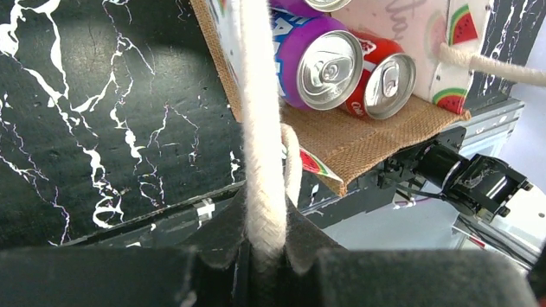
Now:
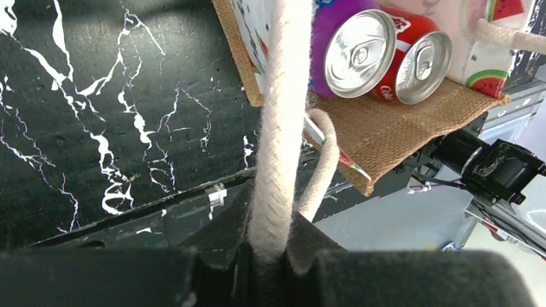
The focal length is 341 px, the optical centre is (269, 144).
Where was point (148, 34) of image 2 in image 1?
[139, 55]
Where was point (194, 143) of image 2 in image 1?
[182, 158]
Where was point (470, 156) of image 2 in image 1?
[449, 169]
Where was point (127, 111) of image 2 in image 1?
[119, 127]
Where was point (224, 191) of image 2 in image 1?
[212, 206]
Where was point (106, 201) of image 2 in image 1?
[97, 215]
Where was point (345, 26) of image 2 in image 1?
[315, 45]
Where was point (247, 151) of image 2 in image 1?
[234, 166]
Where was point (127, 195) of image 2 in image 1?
[117, 209]
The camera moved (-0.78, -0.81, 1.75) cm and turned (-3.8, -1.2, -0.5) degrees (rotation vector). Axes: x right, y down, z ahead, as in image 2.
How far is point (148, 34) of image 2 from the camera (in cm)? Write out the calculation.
Same point in image 1: (139, 55)
Lens distortion: small
Corrected for the turn = (139, 55) rotated by (3.8, 1.2, 0.5) degrees = (146, 30)
Parallax in y = 30 − 34 = -4 px, too small to triangulate
Depth ≈ 24.8 cm
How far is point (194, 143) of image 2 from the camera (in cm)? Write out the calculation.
Same point in image 1: (182, 158)
Lens distortion: small
Corrected for the turn = (182, 158) rotated by (3.8, 1.2, 0.5) degrees = (190, 135)
Parallax in y = 135 − 143 = -8 px, too small to triangulate
Depth ≈ 31.9 cm
